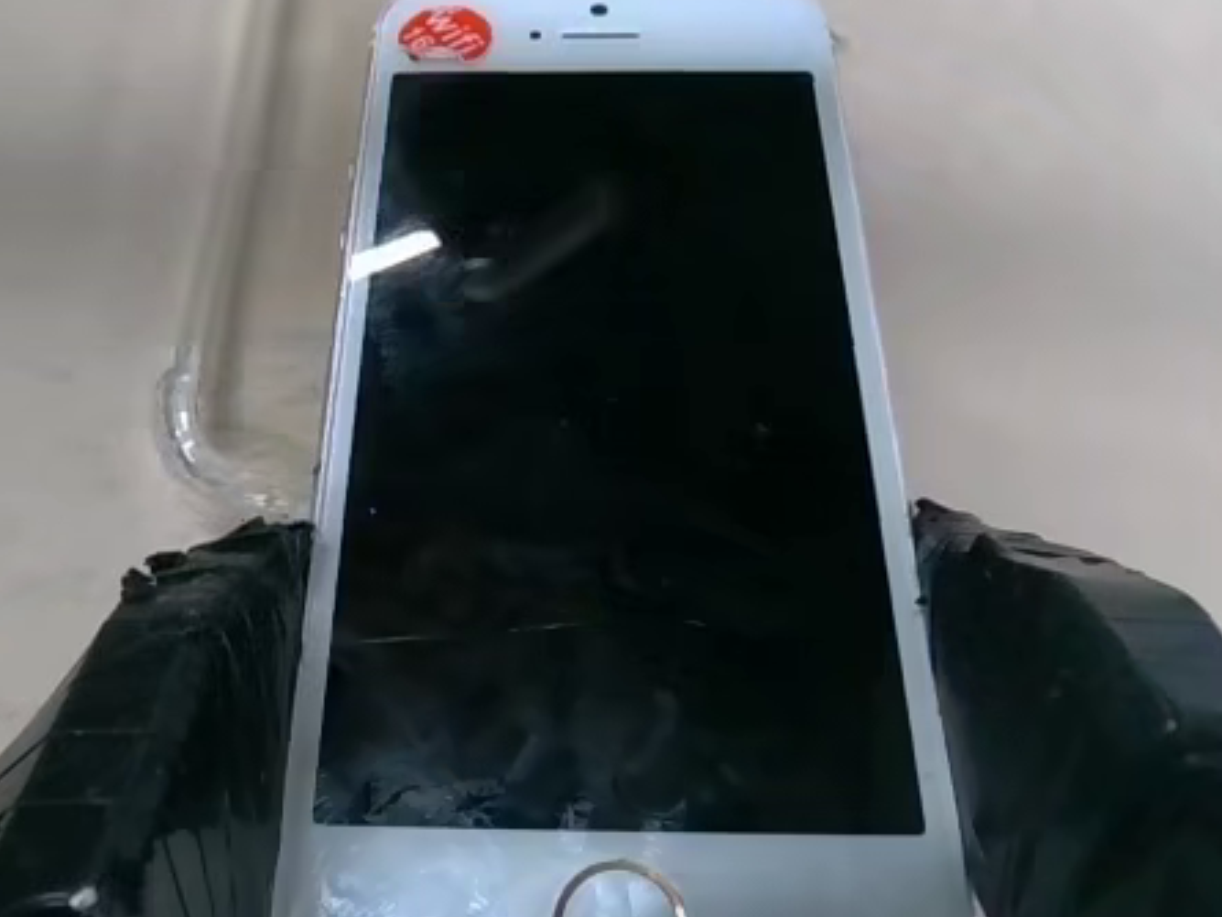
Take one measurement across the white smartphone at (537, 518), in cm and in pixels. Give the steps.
True span ≈ 5.5 cm
Edge pixels: (317, 518), (904, 518)
Span in the image = 904 − 317 = 587 px
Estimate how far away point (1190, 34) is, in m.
0.16
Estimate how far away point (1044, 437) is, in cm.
12.9
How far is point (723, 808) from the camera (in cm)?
9.0
